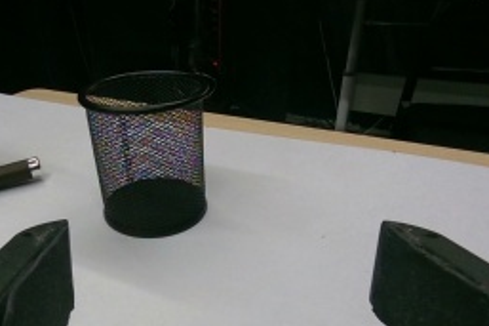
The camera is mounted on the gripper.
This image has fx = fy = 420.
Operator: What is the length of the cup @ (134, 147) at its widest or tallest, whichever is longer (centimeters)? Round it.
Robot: 13 cm
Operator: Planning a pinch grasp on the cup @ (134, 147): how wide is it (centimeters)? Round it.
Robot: 8 cm
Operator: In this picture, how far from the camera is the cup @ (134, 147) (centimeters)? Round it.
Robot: 27 cm
